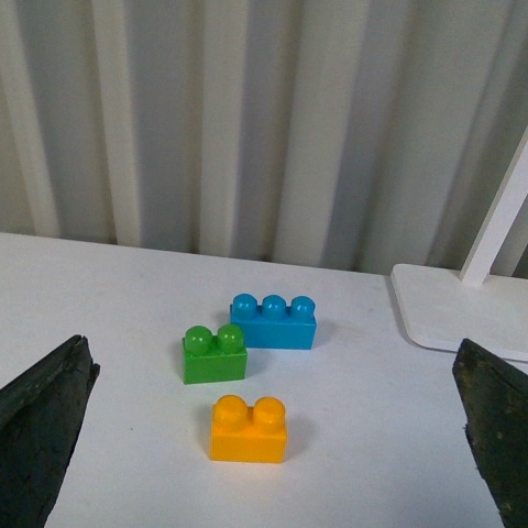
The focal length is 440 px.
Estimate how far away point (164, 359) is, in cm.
48.2
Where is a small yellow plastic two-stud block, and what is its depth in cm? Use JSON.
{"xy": [245, 433], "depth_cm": 36.2}
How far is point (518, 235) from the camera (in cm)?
62.4
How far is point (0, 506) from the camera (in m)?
0.068
